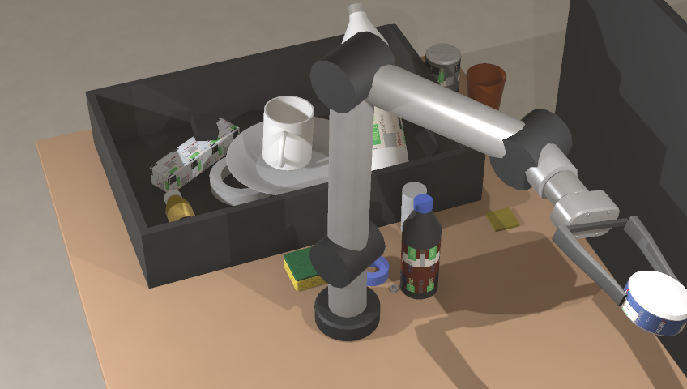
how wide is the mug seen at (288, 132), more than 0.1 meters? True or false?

false

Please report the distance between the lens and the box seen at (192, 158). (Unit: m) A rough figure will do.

2.3

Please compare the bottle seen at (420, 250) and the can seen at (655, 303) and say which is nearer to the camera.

can

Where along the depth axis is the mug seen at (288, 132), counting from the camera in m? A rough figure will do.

2.2

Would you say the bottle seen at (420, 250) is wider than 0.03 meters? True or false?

true

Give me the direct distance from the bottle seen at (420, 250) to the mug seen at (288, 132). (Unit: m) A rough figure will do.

0.3

